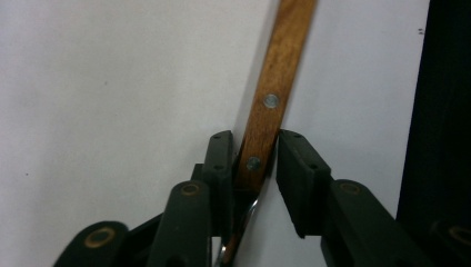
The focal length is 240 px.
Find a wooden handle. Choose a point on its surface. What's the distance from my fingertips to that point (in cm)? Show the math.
Where the fingertips would meet: at (256, 149), depth ≈ 11.4 cm
Wooden handle: at (288, 21), depth ≈ 9.8 cm
Forward = object depth - fingertip depth = 9.8 - 11.4 = -1.6 cm
Right of the fingertips ≈ 1.2 cm
Down from the fingertips ≈ -5.3 cm
Total distance = √(forward² + right² + down²) = √((-1.6)² + 1.2² + (-5.3)²) = 5.7 cm
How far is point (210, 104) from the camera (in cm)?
11.2
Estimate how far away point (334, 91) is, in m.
0.112
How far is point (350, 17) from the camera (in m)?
0.113
